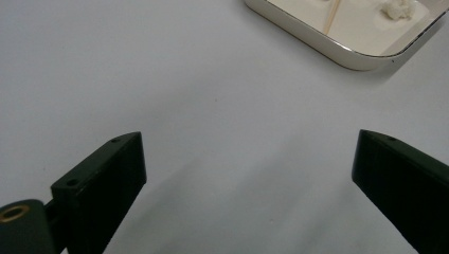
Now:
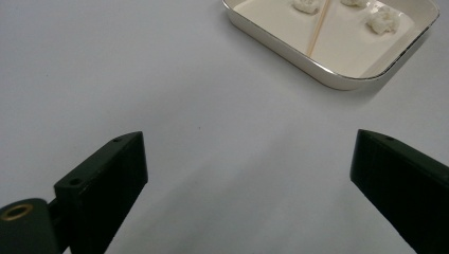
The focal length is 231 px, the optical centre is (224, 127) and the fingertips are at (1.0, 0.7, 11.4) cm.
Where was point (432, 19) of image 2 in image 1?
[446, 8]
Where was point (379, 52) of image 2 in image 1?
[395, 36]
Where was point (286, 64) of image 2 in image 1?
[302, 44]
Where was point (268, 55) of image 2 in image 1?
[284, 36]
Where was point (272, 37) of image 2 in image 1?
[289, 16]
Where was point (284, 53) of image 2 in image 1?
[301, 33]
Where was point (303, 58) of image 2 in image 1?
[321, 37]
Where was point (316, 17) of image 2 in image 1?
[331, 2]
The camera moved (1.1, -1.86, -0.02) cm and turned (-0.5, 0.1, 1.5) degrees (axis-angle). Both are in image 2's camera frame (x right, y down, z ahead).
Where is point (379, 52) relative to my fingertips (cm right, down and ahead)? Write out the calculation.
Same point in image 1: (395, 36)
Lens distortion: small
With the camera's turn undone = (395, 36) rotated by (0.5, -0.1, -1.5) degrees = (393, 29)
Disparity in y = 29 - 52 = -23 px
Pixels from centre = 29 - 127 = -98 px
Depth = (focal length · move down - pixels from centre · move ahead) / disparity = (231 · (-1.86) - (-98) · (-0.02)) / (-23) = (-429.66 - 1.96) / (-23) = -431.62 / (-23) = 18.8 cm
Right of the camera ≈ 12.8 cm
Down from the camera ≈ -6.2 cm
From the fingertips = (right, down, depth) - fingertips = (12.8, -6.2, 18.8) - (1.0, 0.7, 11.4) = (11.8, -6.9, 7.4) cm
Would closing now pinch that exact spot? no
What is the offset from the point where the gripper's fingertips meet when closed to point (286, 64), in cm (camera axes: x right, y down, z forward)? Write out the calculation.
Same point in image 1: (302, 44)
Lens distortion: small
With the camera's turn undone = (302, 44) rotated by (0.5, -0.1, -1.5) degrees = (300, 40)
Disparity in y = 40 - 64 = -24 px
Pixels from centre = 40 - 127 = -87 px
Depth = (focal length · move down - pixels from centre · move ahead) / disparity = (231 · (-1.86) - (-87) · (-0.02)) / (-24) = (-429.66 - 1.74) / (-24) = -431.4 / (-24) = 18.0 cm
Right of the camera = (x - centre x) · depth / focal length = (286 - 224) · 18.0 / 231 = 4.8 cm
Down from the camera = (y - centre y) · depth / focal length = (64 - 127) · 18.0 / 231 = -4.9 cm
From the fingertips = (right, down, depth) - fingertips = (4.8, -4.9, 18.0) - (1.0, 0.7, 11.4) = (3.8, -5.6, 6.6) cm
Would closing now pinch that exact spot? no
